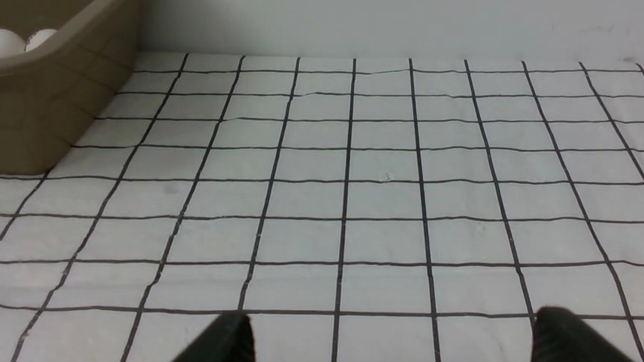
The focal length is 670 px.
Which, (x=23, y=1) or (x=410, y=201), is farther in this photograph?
(x=23, y=1)

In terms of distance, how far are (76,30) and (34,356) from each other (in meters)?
0.20

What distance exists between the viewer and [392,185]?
42.9 cm

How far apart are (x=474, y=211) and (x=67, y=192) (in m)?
0.25

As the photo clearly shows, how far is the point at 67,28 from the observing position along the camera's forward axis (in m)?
0.42

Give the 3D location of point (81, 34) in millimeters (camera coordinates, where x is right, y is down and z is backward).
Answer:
(-144, -88, -419)

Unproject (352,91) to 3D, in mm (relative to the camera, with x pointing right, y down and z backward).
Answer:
(25, -72, -539)

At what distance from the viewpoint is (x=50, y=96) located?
1.390ft

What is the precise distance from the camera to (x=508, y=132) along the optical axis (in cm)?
47.9

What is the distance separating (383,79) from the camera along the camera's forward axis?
1.830 feet

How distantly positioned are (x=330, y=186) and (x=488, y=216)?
102 millimetres

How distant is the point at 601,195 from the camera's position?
0.41 m

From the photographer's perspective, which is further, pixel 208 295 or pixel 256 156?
pixel 256 156

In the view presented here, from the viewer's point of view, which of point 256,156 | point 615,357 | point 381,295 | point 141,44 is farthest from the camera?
point 141,44

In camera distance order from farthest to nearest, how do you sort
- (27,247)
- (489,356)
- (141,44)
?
(141,44), (27,247), (489,356)

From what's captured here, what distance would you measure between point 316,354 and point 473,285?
0.09 meters

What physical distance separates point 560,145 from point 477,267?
0.15 metres

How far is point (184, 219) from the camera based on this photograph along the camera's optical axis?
0.41 m

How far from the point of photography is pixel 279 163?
1.499 feet

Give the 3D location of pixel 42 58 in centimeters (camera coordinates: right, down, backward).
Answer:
(-15.5, -6.8, -39.0)

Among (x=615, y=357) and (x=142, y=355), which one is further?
(x=142, y=355)

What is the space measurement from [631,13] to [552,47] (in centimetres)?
6.7

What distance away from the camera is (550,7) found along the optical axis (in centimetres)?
54.7
